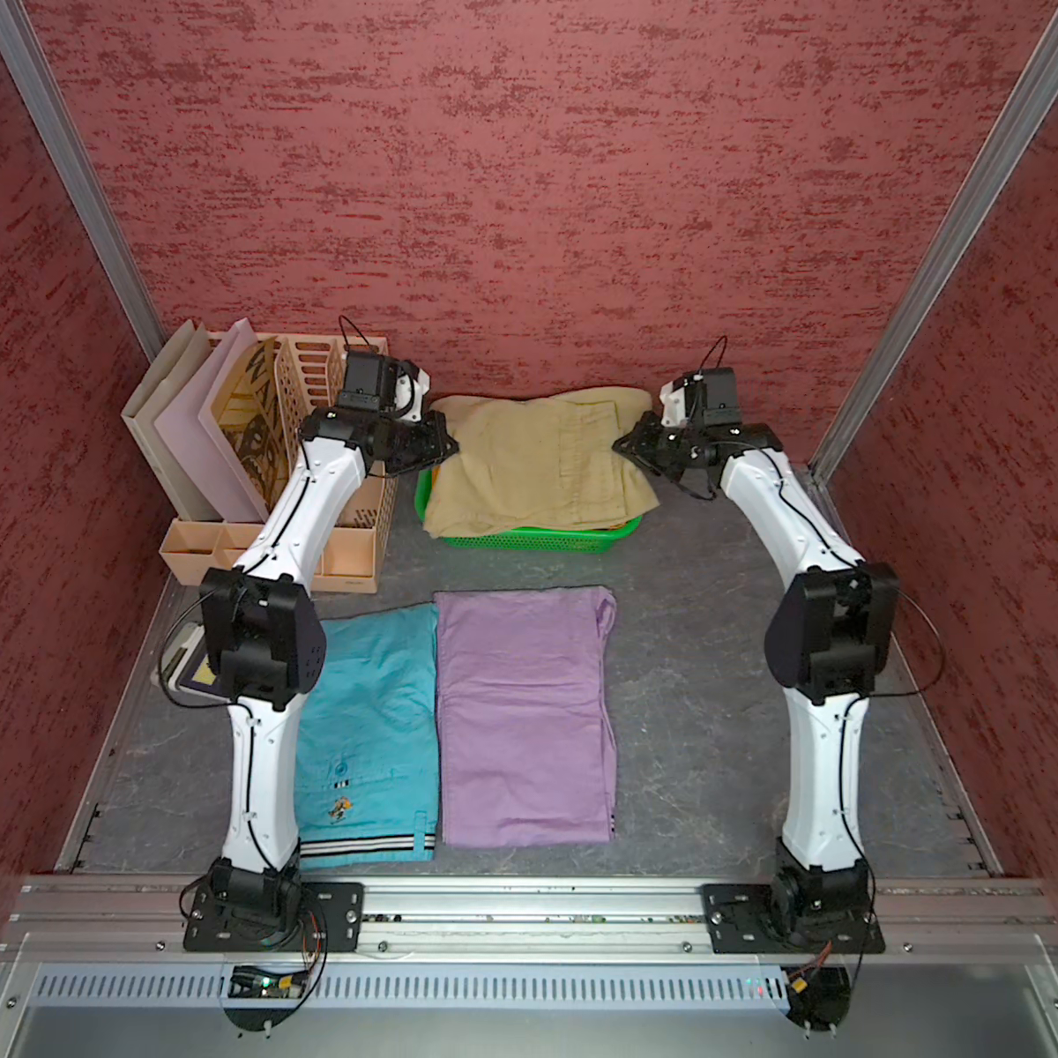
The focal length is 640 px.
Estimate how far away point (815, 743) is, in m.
0.63
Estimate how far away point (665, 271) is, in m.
0.96
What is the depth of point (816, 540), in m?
0.62
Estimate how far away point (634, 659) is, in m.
0.98
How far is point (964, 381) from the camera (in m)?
0.91
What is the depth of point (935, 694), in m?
0.97
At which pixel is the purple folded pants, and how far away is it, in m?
(528, 709), 0.912 m
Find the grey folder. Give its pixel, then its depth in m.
(140, 416), 0.868 m
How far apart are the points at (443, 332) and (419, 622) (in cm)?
46.7
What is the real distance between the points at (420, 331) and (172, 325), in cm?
39.9
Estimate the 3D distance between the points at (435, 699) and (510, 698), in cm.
10.8
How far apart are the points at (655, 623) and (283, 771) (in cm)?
61.5
